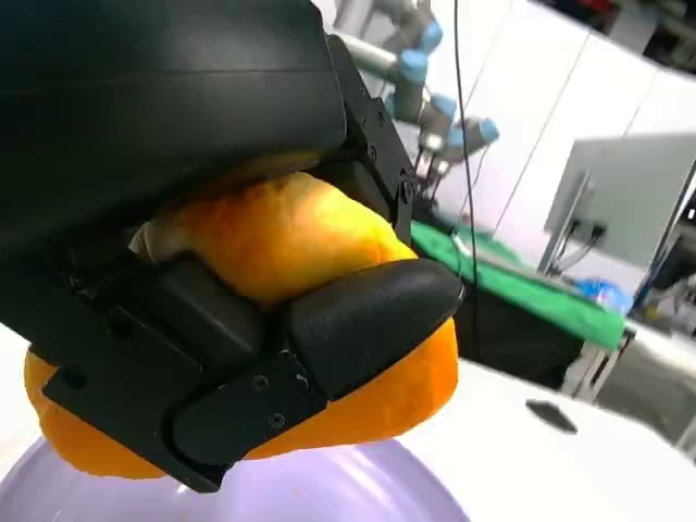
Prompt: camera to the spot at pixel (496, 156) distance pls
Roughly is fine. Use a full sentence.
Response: Looking through the camera, the spot at pixel (496, 156) is about 2.0 meters away.

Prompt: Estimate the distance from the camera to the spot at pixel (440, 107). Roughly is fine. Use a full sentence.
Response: Judging by eye, the spot at pixel (440, 107) is 1.1 meters from the camera.

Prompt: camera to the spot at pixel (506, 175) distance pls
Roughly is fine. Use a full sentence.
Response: The spot at pixel (506, 175) is at a depth of 2.0 meters.

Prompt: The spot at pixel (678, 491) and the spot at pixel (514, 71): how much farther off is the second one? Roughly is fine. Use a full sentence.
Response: The distance from the camera to the spot at pixel (514, 71) exceeds that to the spot at pixel (678, 491) by 1.5 meters.

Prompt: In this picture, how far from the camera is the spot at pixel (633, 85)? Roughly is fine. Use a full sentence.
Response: The estimated depth of the spot at pixel (633, 85) from the camera is 1.9 meters.

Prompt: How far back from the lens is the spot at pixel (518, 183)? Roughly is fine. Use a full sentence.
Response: From the viewpoint of this photo, the spot at pixel (518, 183) is 2.0 meters away.

